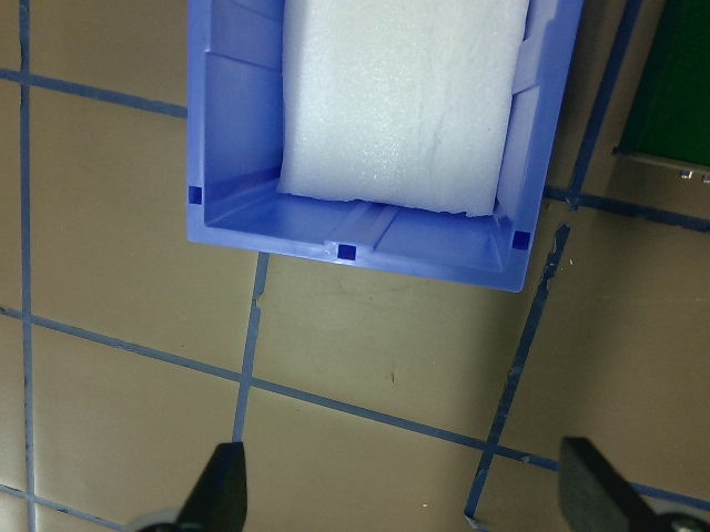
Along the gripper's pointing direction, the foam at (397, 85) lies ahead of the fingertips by 22.7 centimetres.
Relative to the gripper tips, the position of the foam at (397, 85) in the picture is higher.
